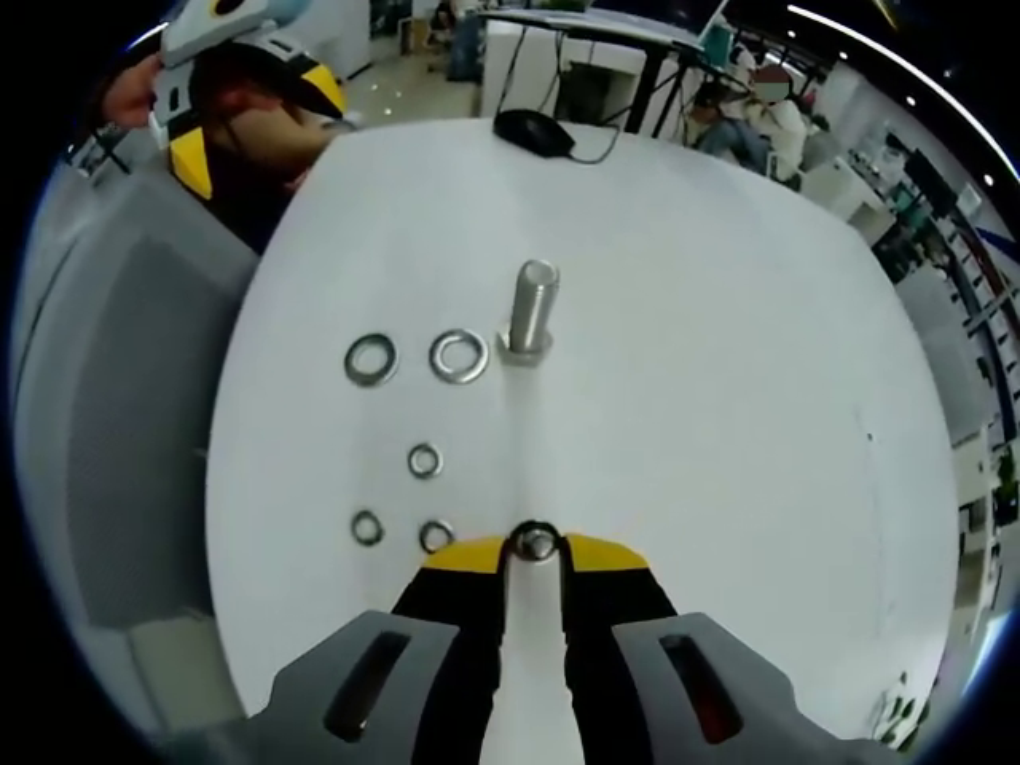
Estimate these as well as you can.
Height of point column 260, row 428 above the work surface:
0.0 cm.
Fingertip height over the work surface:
4.0 cm.
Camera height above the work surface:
17.9 cm.
